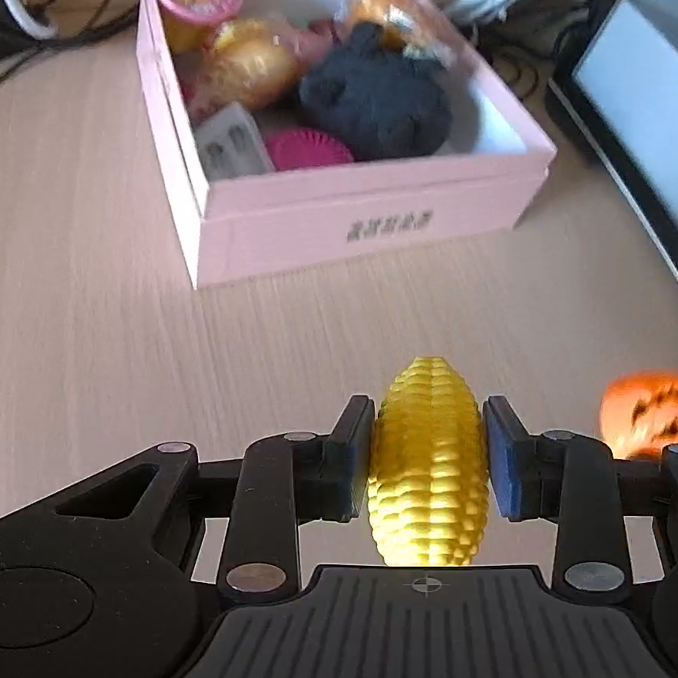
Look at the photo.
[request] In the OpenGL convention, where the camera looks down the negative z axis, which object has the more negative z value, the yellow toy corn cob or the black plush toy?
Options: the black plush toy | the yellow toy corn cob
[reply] the black plush toy
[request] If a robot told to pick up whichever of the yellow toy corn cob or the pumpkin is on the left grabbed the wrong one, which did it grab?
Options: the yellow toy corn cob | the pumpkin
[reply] the pumpkin
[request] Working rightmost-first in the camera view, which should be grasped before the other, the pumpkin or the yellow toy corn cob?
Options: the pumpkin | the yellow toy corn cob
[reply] the pumpkin
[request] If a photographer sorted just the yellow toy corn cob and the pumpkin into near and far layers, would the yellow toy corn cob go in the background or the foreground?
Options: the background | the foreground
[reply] the foreground
